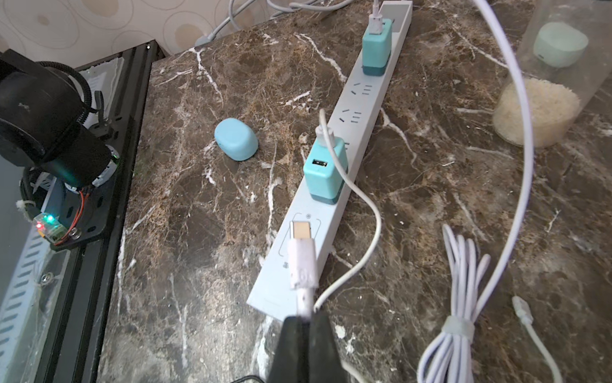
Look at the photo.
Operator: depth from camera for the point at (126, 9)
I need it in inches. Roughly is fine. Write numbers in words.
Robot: Twenty inches.
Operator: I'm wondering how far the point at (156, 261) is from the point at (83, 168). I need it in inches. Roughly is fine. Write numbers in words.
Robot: Six inches.
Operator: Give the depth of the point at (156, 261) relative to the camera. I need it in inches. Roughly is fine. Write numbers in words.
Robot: Twelve inches.
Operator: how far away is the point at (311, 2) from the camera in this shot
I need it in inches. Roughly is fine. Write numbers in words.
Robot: Twenty-one inches.
